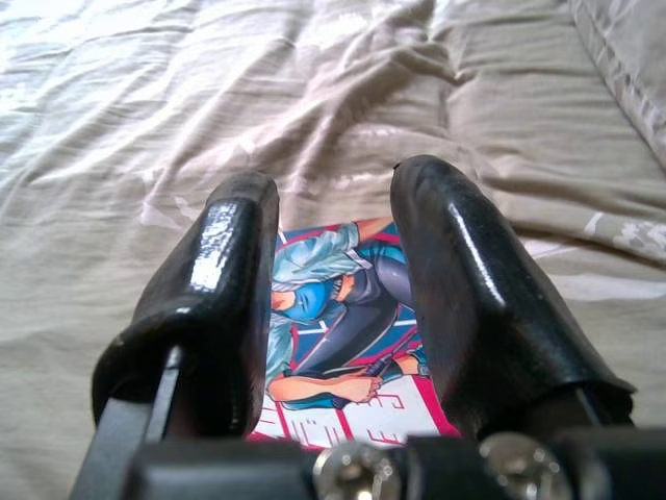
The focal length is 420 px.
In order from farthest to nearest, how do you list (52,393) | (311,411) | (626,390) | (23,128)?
1. (23,128)
2. (52,393)
3. (311,411)
4. (626,390)

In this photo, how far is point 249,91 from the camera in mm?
396

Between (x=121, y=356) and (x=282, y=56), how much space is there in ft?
1.367

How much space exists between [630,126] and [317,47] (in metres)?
0.289

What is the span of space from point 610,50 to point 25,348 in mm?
481

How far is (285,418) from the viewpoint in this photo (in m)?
0.222

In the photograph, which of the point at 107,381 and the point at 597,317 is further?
the point at 597,317

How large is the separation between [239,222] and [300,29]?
1.454ft

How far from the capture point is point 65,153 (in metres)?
0.386

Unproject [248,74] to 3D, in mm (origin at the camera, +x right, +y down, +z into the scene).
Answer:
(-80, -172, 412)

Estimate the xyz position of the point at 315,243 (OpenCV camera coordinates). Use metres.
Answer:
(-0.009, -0.002, 0.285)

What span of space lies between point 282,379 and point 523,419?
0.590ft

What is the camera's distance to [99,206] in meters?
0.341

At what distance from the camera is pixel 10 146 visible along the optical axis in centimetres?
40.8

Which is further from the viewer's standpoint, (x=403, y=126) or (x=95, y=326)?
(x=403, y=126)

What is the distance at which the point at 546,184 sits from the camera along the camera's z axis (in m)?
0.283

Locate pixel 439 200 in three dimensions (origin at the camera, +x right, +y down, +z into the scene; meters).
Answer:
(0.020, -0.008, 0.074)

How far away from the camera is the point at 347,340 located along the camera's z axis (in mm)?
241

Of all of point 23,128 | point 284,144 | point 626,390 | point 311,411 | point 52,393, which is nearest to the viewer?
point 626,390

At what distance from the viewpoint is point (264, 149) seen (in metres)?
0.340

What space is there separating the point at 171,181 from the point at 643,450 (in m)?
0.345

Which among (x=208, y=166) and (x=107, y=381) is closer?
(x=107, y=381)

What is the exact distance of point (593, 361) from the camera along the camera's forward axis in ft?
0.214
